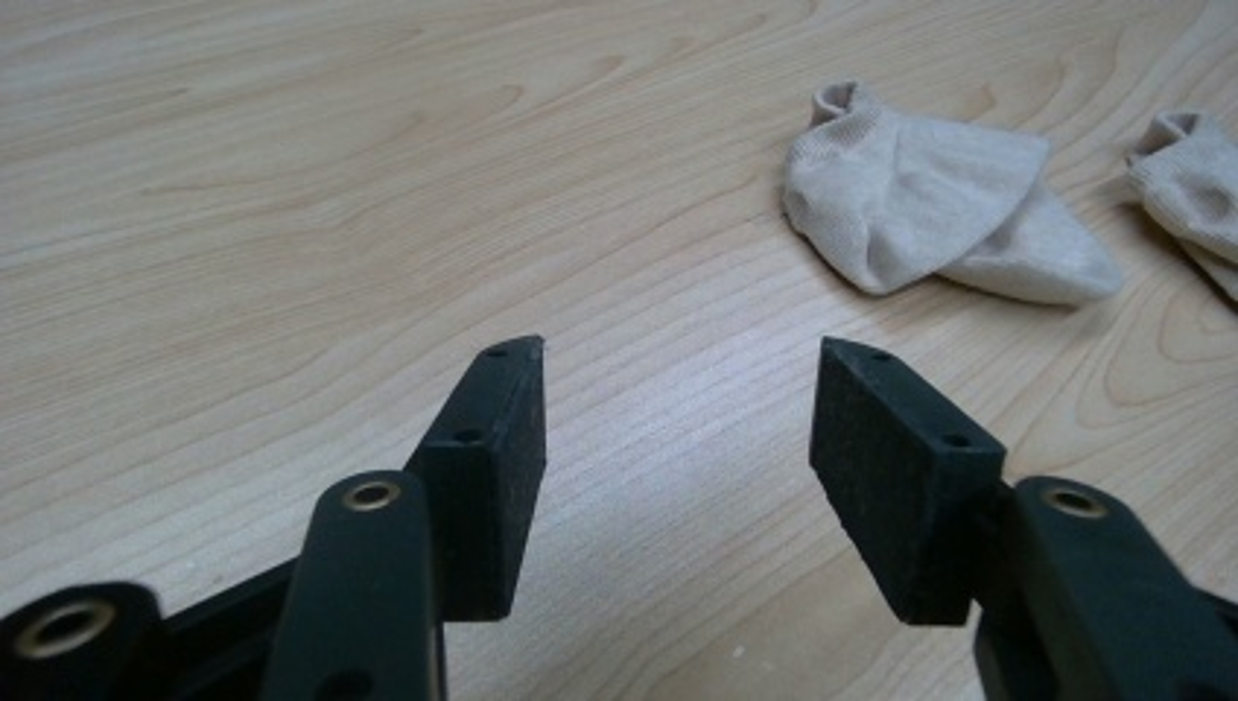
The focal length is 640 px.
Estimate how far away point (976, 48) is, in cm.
30.1
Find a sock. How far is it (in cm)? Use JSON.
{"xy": [918, 197], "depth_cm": 20.3}
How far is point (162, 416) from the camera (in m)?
0.17
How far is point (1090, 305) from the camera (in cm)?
20.5
